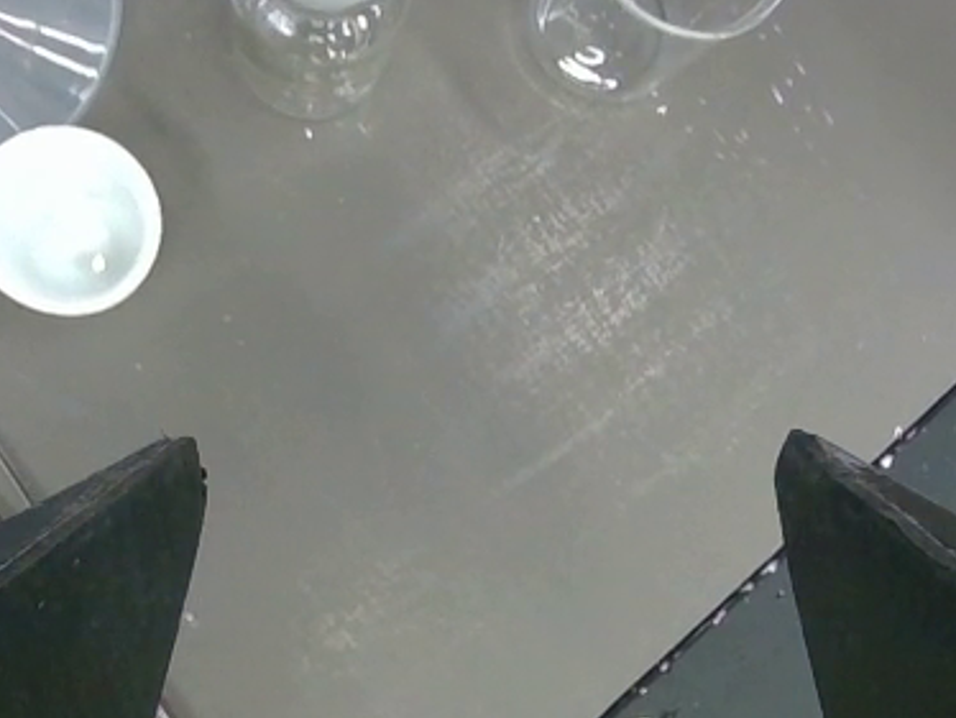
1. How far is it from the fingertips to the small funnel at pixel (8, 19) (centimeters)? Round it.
Approximately 19 cm
